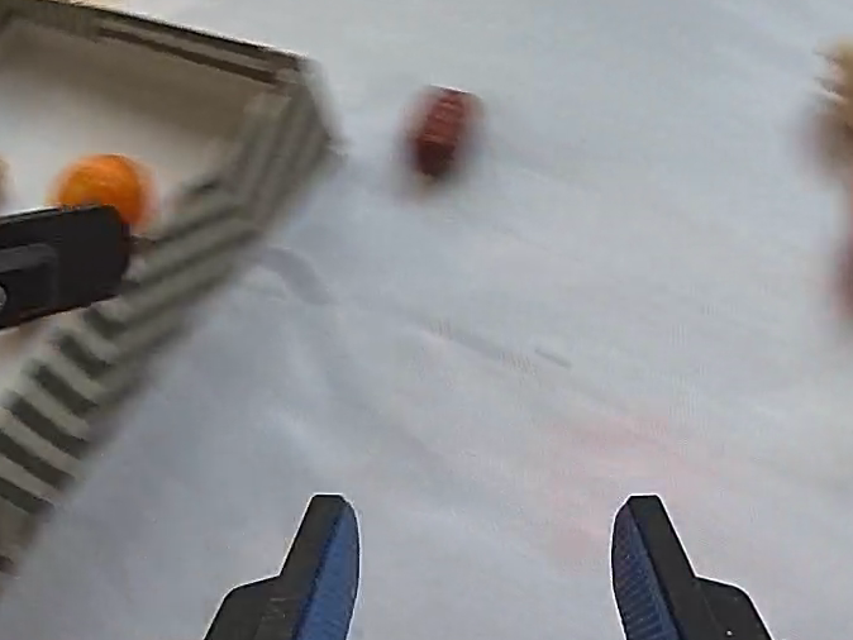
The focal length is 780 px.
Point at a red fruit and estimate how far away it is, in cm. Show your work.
Location: (444, 130)
Endpoints: (419, 176), (457, 89)
Apparent span = sqrt((457 - 419)^2 + (176 - 89)^2) = 95 px
Actual span: about 2.9 cm
Depth = focal length * actual span / apparent span = 780 * 2.9 / 95 = 23.8 cm
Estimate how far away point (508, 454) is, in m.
0.180
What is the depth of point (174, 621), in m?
0.171
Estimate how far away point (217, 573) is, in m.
0.176
